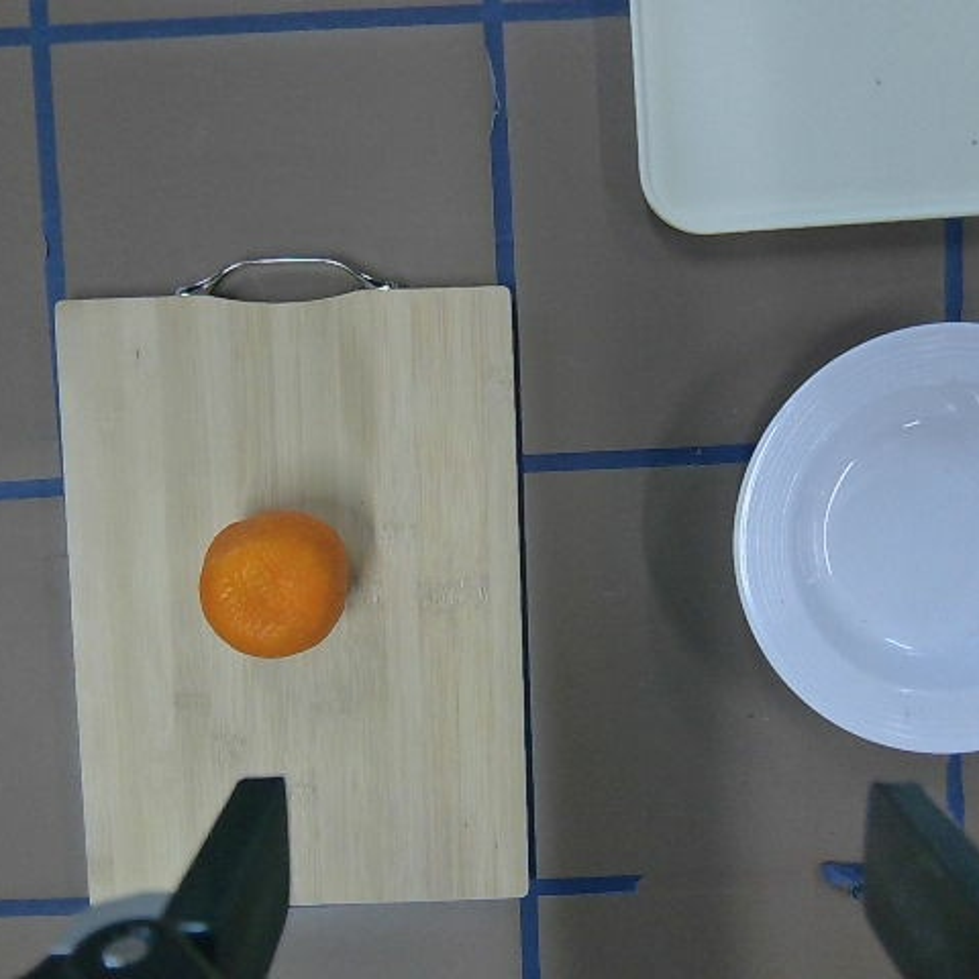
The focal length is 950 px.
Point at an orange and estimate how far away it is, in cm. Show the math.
Pixel: (274, 580)
Opposite edges: (200, 584), (347, 584)
Span in pixels = 347 − 200 = 147 px
True span ≈ 7.0 cm
Distance = focal length × true span / span in pixels = 950 × 7.0 / 147 = 45.2 cm
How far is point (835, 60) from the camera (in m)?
0.502
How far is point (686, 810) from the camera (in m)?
0.535
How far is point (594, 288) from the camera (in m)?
0.513
